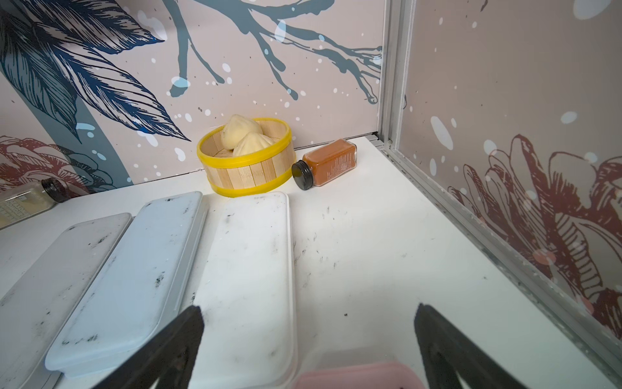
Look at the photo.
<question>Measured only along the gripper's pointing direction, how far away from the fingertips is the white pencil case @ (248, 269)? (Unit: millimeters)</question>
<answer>roughly 95 mm</answer>
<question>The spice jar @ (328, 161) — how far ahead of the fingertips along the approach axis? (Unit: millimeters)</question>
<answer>roughly 260 mm</answer>
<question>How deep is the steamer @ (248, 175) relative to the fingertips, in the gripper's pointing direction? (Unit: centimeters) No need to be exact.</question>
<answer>roughly 25 cm</answer>
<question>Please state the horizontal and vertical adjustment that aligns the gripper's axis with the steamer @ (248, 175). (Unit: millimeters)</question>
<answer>96 mm left, 41 mm down</answer>
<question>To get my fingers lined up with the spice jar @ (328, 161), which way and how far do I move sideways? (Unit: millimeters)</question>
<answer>27 mm right</answer>
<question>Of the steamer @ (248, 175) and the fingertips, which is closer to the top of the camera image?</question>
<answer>the steamer @ (248, 175)</answer>
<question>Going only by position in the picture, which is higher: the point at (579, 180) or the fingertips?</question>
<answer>the point at (579, 180)</answer>
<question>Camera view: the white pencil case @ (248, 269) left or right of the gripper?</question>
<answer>left</answer>
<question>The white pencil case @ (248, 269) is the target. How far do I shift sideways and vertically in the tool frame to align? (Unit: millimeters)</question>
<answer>60 mm left, 69 mm down</answer>
